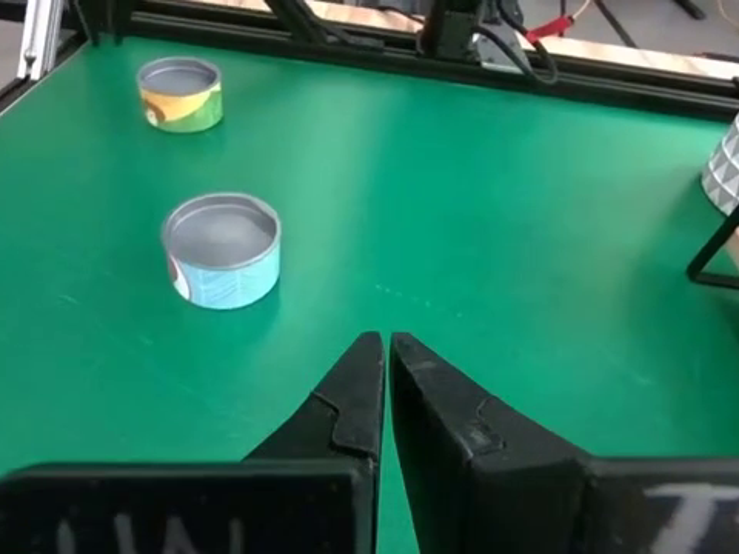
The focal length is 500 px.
what's the real distance the surface at x=28, y=131 to the surface at x=94, y=285
Give it in millimeters. No need to be exact. Format: JSON
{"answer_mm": 179}
I want to know how far the surface at x=197, y=479 is from the camera. Give it in millimeters. No need to be exact. Format: JSON
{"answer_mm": 35}
What's the 3D distance the surface at x=197, y=479 to the surface at x=442, y=280 in millimeters? No need to be exact. Format: JSON
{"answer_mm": 281}
Camera distance of the surface at x=28, y=131 in millimeters? No need to be exact. Format: JSON
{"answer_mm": 363}
How far from the surface at x=639, y=125 is the surface at x=682, y=193 in millimeters? No need to be exact. Format: JSON
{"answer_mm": 106}
